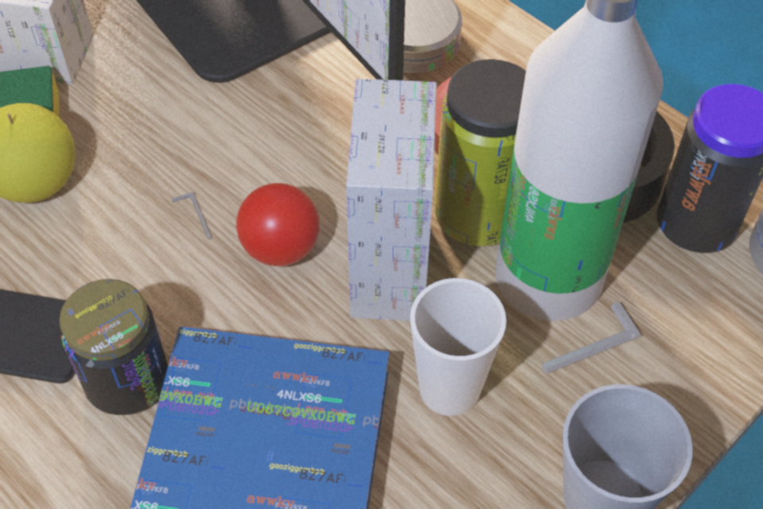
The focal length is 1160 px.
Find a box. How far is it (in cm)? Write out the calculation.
Position in the image: (389, 196)
Edges: (346, 198), (431, 201)
Apparent size = √((431 - 346)² + (201 - 198)²) = 85 px
Real size ≈ 5.8 cm
Distance = focal length × real size / apparent size = 1160 × 5.8 / 85 = 79.2 cm
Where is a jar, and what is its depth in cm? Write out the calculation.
Position in the image: (114, 346)
Edges: (72, 365), (156, 328)
Apparent size = √((156 - 72)² + (365 - 328)²) = 92 px
Real size ≈ 6.3 cm
Distance = focal length × real size / apparent size = 1160 × 6.3 / 92 = 79.4 cm
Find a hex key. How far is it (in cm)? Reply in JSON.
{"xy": [197, 210], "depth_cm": 97.4}
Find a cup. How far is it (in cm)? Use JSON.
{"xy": [455, 332], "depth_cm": 86.3}
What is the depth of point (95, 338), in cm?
79.5
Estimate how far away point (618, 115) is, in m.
0.725
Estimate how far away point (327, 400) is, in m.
0.843
